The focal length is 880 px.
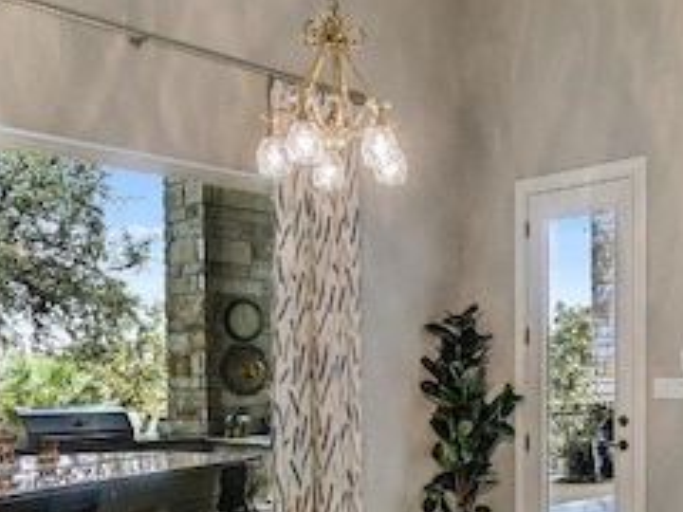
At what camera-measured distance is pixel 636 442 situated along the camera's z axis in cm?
437

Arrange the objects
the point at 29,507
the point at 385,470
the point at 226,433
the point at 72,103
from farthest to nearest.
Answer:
the point at 226,433 → the point at 385,470 → the point at 72,103 → the point at 29,507

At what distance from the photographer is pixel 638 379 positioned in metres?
4.40

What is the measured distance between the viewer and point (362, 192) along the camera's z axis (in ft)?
16.7

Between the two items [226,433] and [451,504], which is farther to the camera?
[226,433]

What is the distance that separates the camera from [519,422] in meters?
5.05

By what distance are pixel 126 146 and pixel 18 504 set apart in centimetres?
225

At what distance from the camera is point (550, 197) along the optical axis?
198 inches

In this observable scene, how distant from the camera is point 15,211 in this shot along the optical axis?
5902 mm

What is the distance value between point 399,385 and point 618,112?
77.6 inches

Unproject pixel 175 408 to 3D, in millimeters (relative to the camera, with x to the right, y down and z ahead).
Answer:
(-1058, 1036, 6200)

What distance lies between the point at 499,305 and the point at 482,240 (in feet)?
1.42

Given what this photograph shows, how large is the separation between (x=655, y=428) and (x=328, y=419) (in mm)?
1714

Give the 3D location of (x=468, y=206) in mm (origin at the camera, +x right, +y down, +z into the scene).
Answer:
(799, -306, 5532)

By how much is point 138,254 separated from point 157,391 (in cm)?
89

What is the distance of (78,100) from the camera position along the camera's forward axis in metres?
4.26

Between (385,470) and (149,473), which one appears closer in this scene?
(149,473)

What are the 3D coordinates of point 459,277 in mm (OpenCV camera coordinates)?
(744, 132, 5509)

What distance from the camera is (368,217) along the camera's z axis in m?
5.10

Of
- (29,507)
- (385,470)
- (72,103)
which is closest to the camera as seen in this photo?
(29,507)

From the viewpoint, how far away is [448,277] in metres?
5.47

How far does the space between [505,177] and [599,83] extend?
81 cm

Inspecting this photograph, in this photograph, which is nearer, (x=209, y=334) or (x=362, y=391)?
(x=362, y=391)
